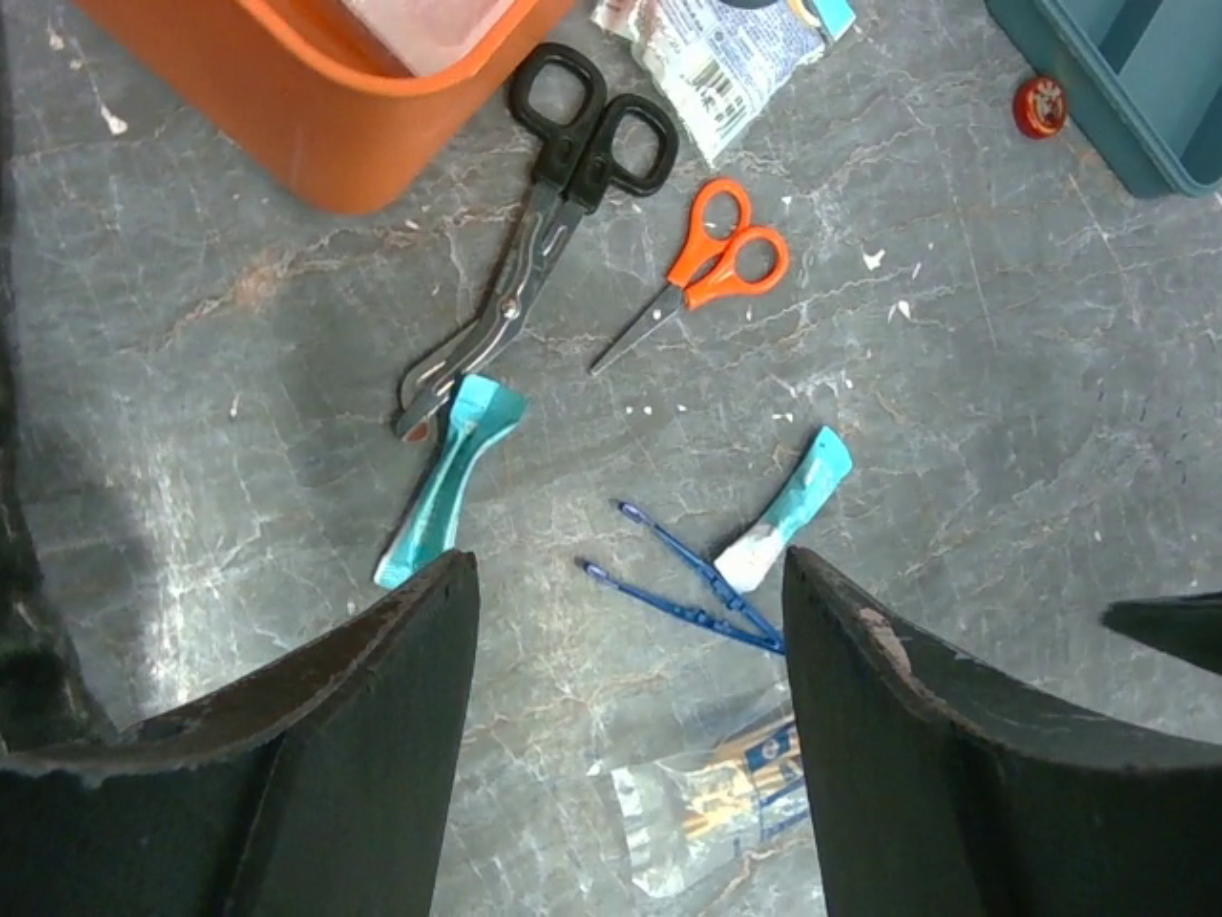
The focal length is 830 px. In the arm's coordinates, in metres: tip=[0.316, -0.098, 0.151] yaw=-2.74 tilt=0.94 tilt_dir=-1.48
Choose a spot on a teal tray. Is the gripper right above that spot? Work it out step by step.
Teal tray: pixel (1167, 65)
Going straight down, the gripper lands at: (469, 513)
Offset right in the picture ≈ 0.338 m
Offset up in the picture ≈ 0.206 m
Picture right, in the arm's axes = (cos(yaw), sin(yaw)) = (cos(-2.74), sin(-2.74)) = (-0.920, -0.391)
Picture up, in the arm's axes = (-sin(yaw), cos(yaw)) = (0.391, -0.920)
Move = offset right · picture right + offset up · picture up = 0.338 · (-0.920, -0.391) + 0.206 · (0.391, -0.920) = (-0.230, -0.322) m
Target = tip + move = (0.316, -0.098) + (-0.230, -0.322) = (0.086, -0.420) m
Length of the move = √((-0.230)² + (-0.322)²) = 0.396 m
Lined up (within 0.02 m)? 0.396 ≥ 0.02, so no
